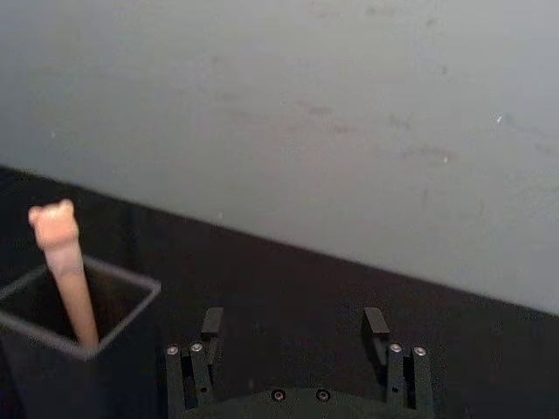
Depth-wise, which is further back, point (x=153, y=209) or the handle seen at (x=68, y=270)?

point (x=153, y=209)

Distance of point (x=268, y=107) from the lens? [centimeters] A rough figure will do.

41

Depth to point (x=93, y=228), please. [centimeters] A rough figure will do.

44

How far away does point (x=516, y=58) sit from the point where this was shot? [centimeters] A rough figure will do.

32

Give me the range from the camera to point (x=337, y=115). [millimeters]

392

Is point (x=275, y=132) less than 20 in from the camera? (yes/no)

yes

